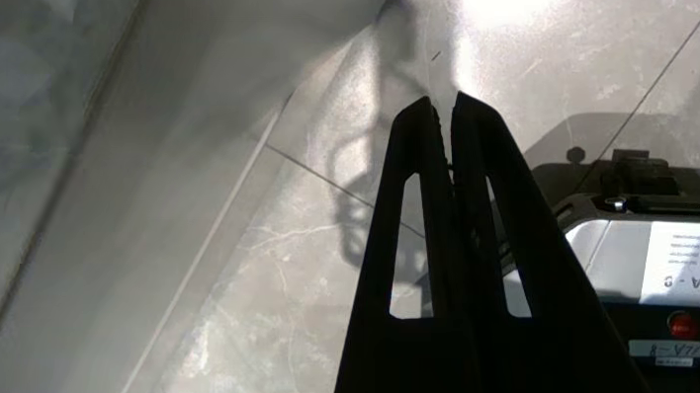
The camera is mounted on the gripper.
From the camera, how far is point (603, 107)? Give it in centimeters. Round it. ~85 cm
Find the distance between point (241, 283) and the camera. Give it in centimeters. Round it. ~100 cm
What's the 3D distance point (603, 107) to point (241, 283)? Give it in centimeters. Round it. ~58 cm
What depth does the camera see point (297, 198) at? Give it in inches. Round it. ~37 in
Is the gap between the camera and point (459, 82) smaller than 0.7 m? No
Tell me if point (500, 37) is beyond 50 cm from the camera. Yes
